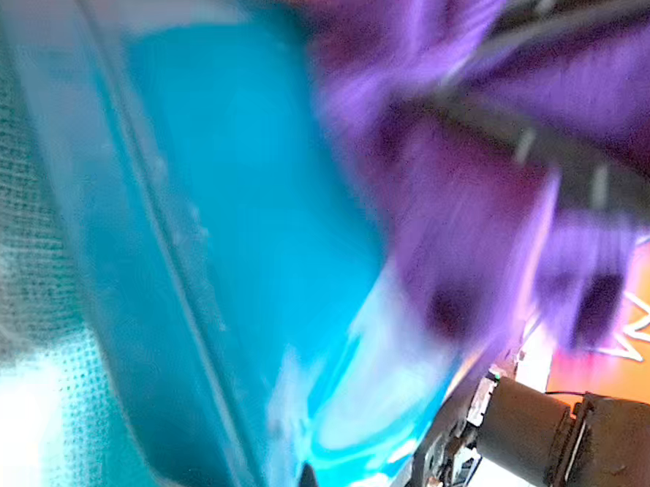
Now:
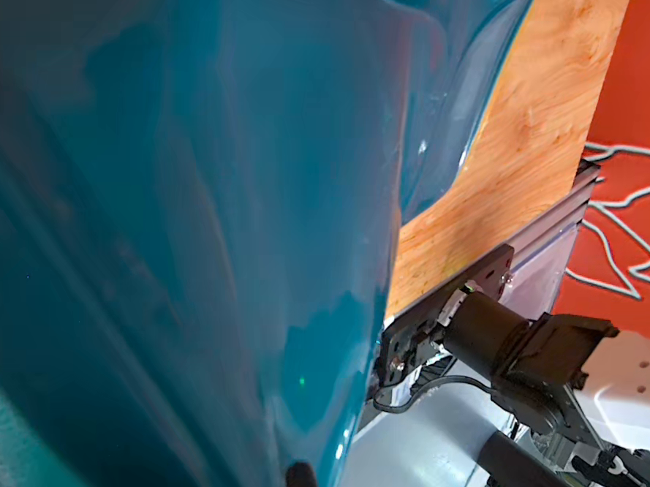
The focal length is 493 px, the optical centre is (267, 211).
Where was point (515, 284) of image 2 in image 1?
[524, 360]
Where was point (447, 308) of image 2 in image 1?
[476, 402]
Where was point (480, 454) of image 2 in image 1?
out of view
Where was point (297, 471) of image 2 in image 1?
on the gripper
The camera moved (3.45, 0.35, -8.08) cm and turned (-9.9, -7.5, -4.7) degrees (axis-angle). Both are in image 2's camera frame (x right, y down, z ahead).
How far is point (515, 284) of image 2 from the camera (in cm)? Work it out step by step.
Match in image 1: (524, 360)
Lens distortion: small, but non-square pixels can throw off triangulation
Depth by eye ≈ 57.3 cm
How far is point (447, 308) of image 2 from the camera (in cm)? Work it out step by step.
Match in image 1: (476, 402)
Lens distortion: small, but non-square pixels can throw off triangulation
Depth by eye ≈ 45.4 cm
